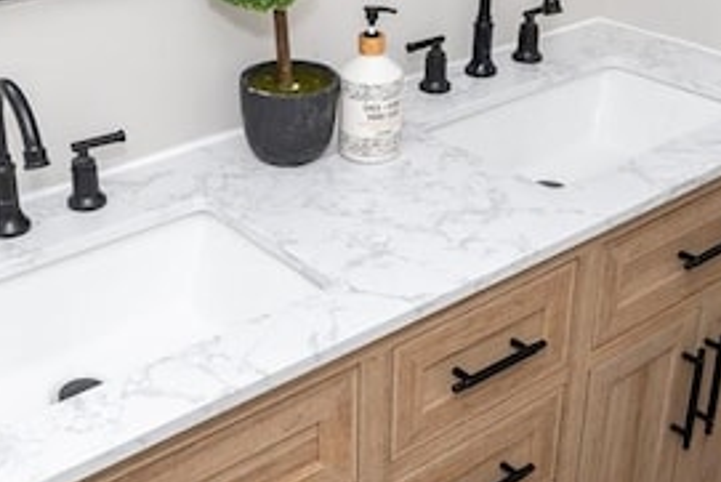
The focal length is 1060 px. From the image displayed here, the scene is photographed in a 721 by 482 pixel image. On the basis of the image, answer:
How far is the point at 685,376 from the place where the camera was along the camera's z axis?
5.34 feet

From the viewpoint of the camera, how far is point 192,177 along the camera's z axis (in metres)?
1.38

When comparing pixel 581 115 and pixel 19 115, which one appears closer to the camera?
pixel 19 115

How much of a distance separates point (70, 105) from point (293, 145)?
29 cm

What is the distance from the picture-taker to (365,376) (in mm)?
1135

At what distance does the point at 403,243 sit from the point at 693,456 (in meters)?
0.77

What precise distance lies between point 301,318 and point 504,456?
16.8 inches

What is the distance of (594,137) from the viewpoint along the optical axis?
5.94ft

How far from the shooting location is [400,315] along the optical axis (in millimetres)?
1106

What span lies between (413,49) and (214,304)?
54 cm

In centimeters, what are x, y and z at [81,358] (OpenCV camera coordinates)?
(-34, 14, 127)

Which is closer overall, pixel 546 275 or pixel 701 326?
pixel 546 275

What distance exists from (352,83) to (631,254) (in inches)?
16.5

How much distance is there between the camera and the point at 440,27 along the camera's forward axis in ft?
5.51

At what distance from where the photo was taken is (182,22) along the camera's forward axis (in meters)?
1.37

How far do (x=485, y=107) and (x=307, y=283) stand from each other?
21.9 inches

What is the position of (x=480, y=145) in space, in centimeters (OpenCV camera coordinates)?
(18, -15, 165)

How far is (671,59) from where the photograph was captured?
5.83ft

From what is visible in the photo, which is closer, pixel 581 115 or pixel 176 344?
pixel 176 344

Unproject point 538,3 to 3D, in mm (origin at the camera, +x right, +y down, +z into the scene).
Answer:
(306, -410, 1827)

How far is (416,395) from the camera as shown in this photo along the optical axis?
3.98 ft

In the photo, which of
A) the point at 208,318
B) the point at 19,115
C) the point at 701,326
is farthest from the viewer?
the point at 701,326

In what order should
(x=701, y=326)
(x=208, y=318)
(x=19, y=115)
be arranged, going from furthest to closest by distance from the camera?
(x=701, y=326) > (x=208, y=318) > (x=19, y=115)
